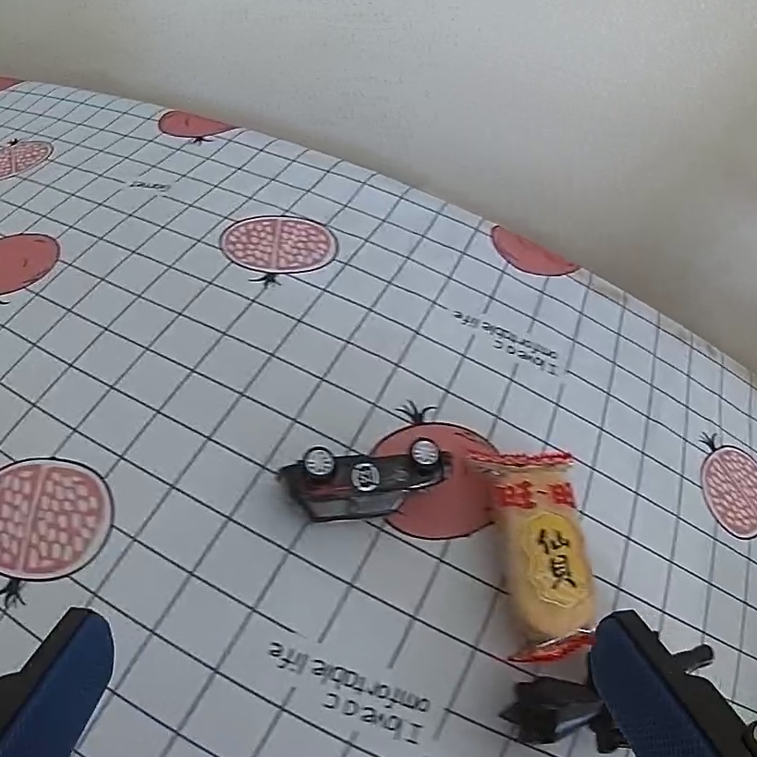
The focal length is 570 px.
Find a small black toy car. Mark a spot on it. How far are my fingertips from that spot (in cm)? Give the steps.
Where the fingertips would meet: at (348, 601), depth: about 13.1 cm
Small black toy car: at (333, 486), depth: about 22.3 cm
Forward = object depth - fingertip depth = 22.3 - 13.1 = 9.2 cm
Right of the fingertips: about -0.6 cm
Down from the fingertips: about -2.2 cm
Straight-line distance = sqrt(forward^2 + right^2 + down^2) = sqrt(9.2^2 + (-0.6)^2 + (-2.2)^2) = 9.5 cm
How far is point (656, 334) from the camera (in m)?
0.35
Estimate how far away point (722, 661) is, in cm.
23.4
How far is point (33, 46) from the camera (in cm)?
48.0
